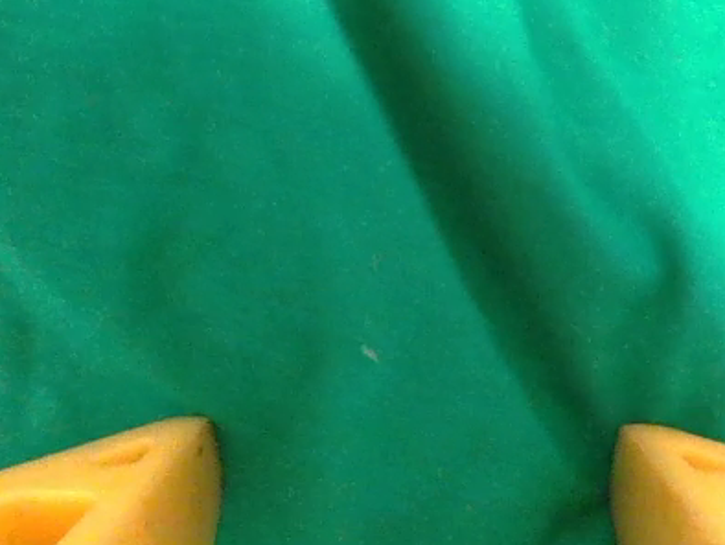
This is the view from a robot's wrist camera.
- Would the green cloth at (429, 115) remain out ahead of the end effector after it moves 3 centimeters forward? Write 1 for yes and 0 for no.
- 0
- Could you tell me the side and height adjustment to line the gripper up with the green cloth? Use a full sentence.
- The sideways and vertical offset from the gripper's axis to the green cloth is 0.1 centimeters right and 4.2 centimeters up.
